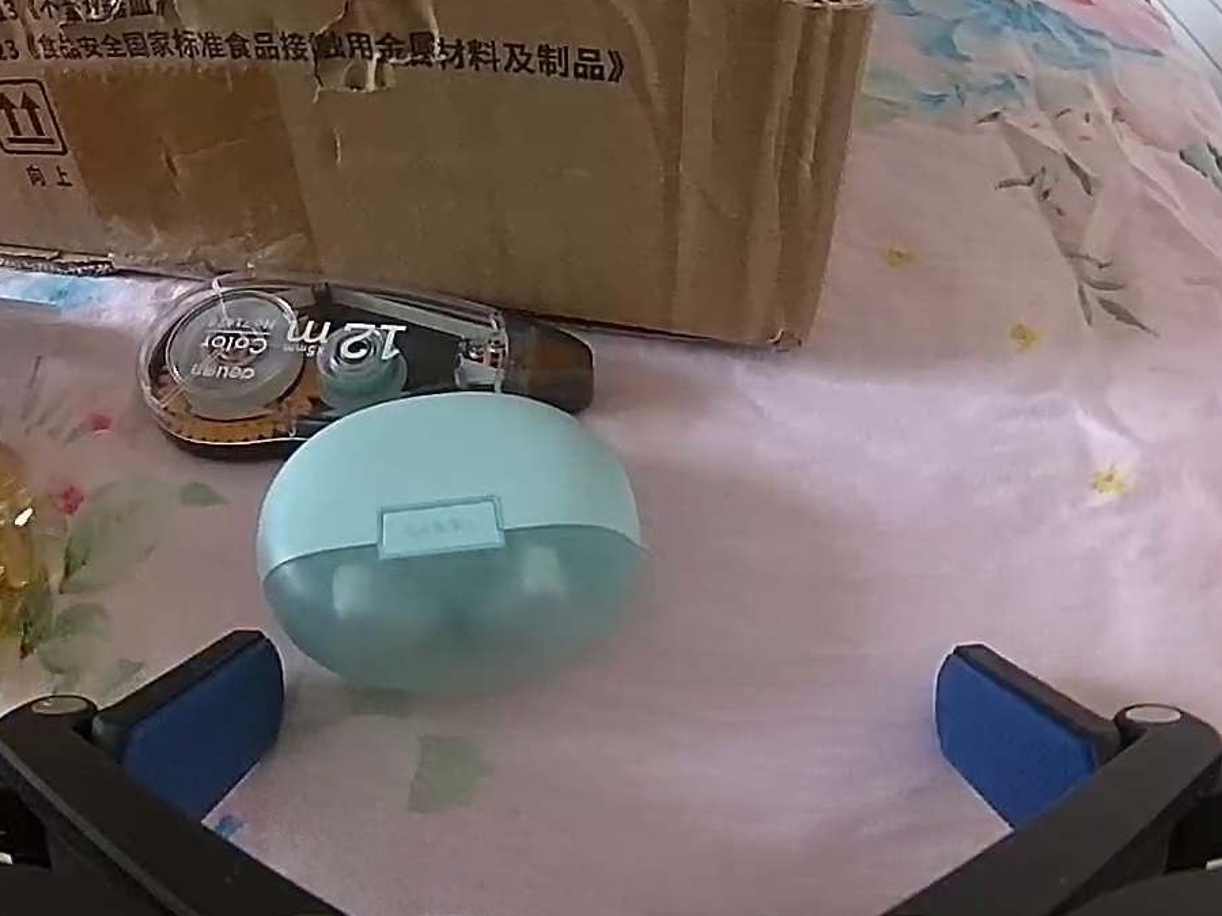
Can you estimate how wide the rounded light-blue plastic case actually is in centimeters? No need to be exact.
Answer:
6
